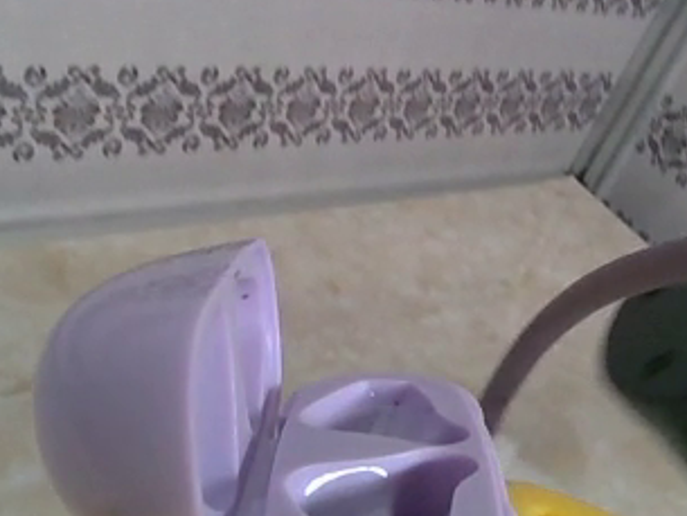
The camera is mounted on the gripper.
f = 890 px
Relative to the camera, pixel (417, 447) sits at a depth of 77 mm.
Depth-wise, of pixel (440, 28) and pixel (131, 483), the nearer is pixel (131, 483).
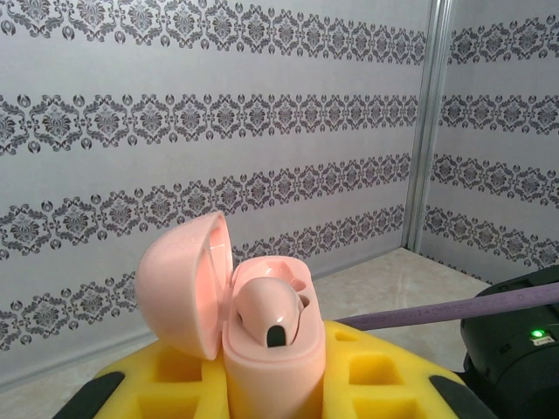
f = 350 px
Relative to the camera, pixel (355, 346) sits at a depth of 72 mm.
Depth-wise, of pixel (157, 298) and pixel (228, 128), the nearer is pixel (157, 298).
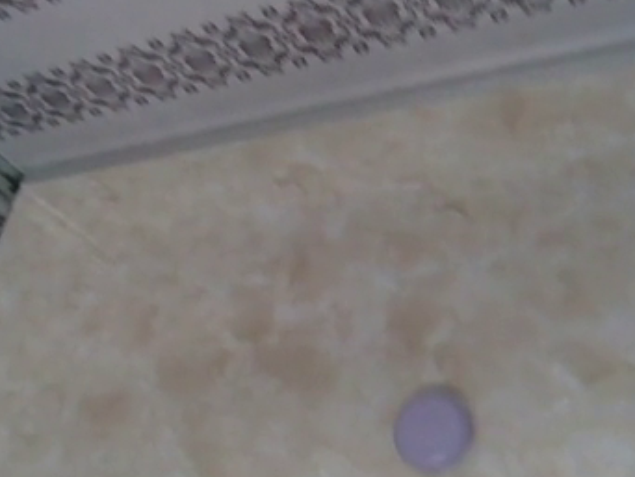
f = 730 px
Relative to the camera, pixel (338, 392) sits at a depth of 515 mm.
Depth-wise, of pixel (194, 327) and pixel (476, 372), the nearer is pixel (476, 372).
